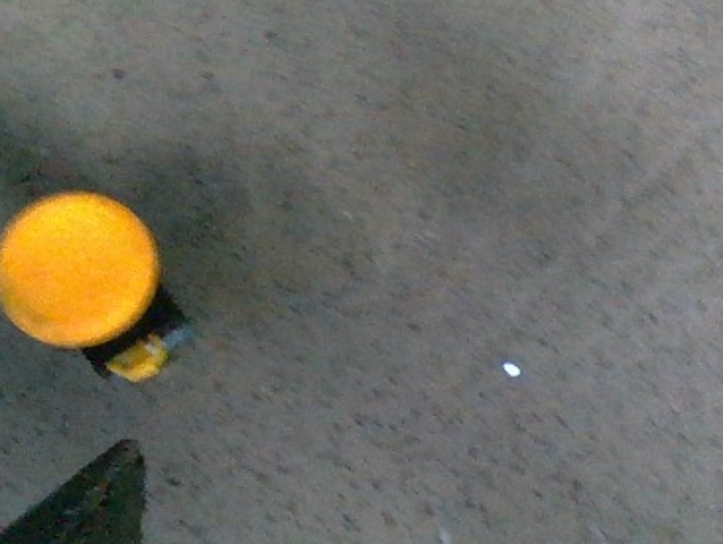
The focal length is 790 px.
Depth of point column 526, row 324 from the viewer, in inches? Format: JSON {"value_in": 10.6}
depth of point column 491, row 385
Measure in inches. Format: JSON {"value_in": 10.3}
Is point column 491, row 513 more distant from the camera than 6 inches? Format: JSON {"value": true}
Please compute the straight-line distance between point column 225, row 213 and point column 491, row 513. Measure in inches. Format: JSON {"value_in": 5.3}
Estimate how far point column 174, row 83 lies from point column 381, row 261 in the physical scene. Measure in inches. Format: JSON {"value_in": 3.9}
